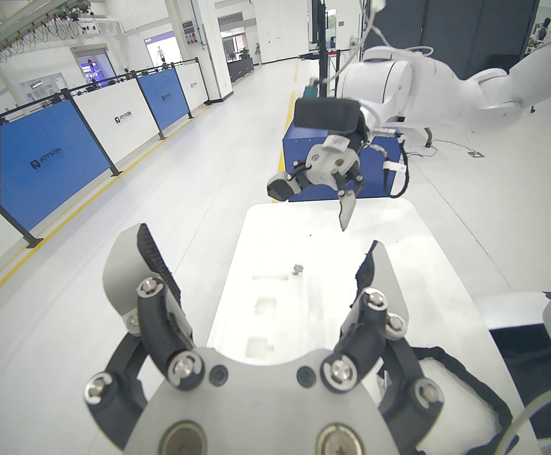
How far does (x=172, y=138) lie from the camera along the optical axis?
12.555 feet

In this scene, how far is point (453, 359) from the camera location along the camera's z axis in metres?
0.339

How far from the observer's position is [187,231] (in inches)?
69.43

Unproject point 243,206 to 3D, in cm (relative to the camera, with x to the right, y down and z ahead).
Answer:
(-18.1, -22.4, 189.3)

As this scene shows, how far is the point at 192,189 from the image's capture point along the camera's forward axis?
2.275m

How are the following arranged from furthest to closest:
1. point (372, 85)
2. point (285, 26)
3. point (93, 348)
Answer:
point (285, 26) > point (93, 348) > point (372, 85)

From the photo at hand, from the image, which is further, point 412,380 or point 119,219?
point 119,219

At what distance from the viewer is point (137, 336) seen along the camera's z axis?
7.9cm

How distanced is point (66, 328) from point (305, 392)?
6.007ft

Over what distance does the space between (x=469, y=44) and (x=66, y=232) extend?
233.74 inches

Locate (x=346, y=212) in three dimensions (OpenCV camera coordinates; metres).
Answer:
(0.114, -0.026, 0.280)

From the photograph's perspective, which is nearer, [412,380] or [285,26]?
[412,380]

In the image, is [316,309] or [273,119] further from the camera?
[273,119]

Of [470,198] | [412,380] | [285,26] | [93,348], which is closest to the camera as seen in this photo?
[412,380]

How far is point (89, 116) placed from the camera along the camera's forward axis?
2.574 m

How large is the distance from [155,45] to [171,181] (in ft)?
18.351

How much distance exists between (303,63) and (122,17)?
208.59 inches

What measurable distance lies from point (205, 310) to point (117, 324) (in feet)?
1.828

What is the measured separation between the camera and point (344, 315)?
18.36 inches

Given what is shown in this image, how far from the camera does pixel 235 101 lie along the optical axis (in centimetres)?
522.3

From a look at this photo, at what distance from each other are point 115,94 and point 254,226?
3699mm

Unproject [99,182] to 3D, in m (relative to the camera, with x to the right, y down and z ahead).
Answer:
(-2.325, -0.695, 2.815)

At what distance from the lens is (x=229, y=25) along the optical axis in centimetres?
605.9
